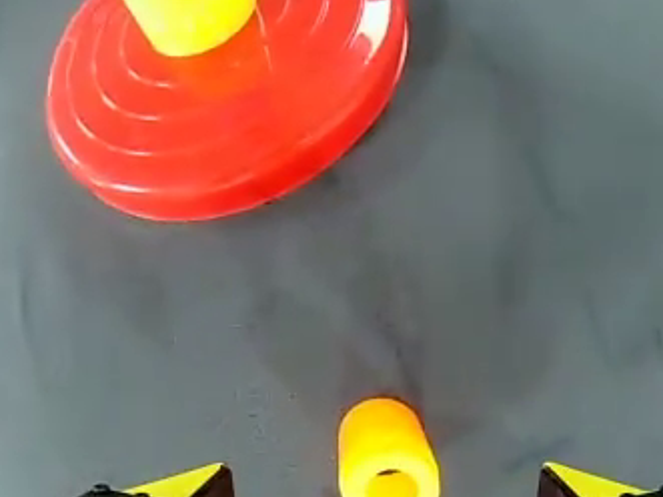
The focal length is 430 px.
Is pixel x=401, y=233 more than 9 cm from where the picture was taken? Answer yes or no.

yes

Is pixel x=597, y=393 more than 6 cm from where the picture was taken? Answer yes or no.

yes

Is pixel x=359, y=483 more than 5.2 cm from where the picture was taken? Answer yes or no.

yes

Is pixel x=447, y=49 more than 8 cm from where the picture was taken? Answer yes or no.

yes

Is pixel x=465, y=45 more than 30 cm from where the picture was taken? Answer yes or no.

no

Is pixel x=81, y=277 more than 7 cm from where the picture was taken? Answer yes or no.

yes

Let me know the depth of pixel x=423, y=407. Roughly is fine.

15 cm

